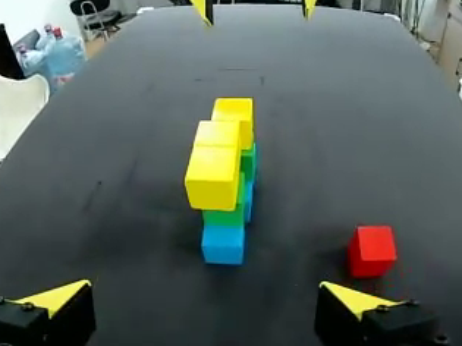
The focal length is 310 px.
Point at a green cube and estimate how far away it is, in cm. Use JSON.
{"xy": [210, 217], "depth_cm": 23.0}
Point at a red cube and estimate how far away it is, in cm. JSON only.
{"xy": [373, 254], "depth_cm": 20.0}
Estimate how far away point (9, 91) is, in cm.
120.9
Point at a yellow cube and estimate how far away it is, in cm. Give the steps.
Pixel: (213, 173)
Endpoints: (212, 147), (212, 210)
Span in the image = 210 - 147 = 63 px
Physical span ≈ 4.2 cm
Distance = focal length * physical span / span in the image = 310 * 4.2 / 63 = 20.7 cm
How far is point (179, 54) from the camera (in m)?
0.52
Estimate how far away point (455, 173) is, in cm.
27.3
